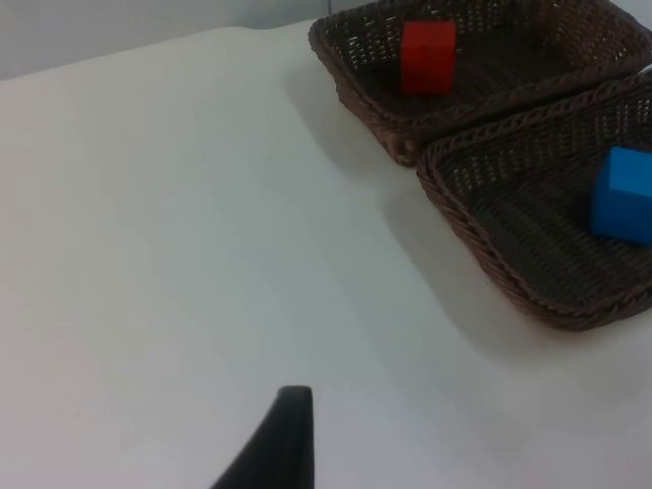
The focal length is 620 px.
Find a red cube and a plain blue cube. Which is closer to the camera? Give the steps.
Red cube: at (429, 41), depth ~ 57.4 cm
Plain blue cube: at (621, 214), depth ~ 47.2 cm
Comparison: 47.2 < 57.4
Answer: plain blue cube
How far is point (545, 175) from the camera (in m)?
0.537
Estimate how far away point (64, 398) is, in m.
0.431
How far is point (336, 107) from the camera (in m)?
0.632
